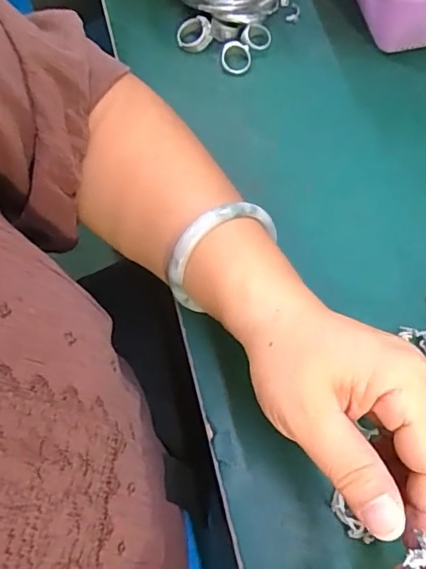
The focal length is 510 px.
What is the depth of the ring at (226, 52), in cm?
40.3
